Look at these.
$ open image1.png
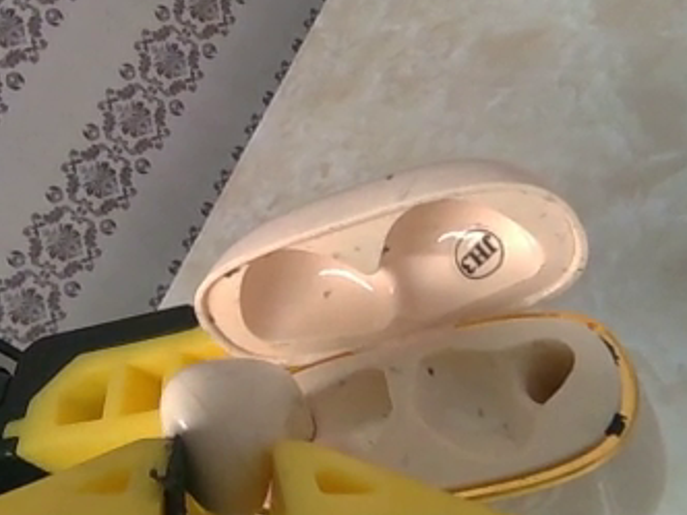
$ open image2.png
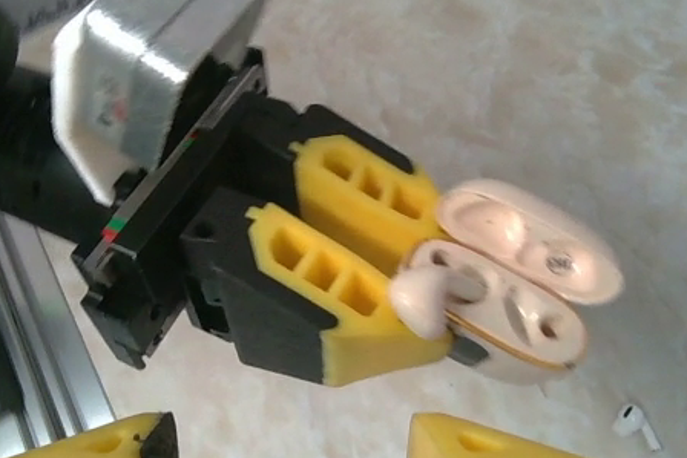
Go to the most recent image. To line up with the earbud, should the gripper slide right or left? right
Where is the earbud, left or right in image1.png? left
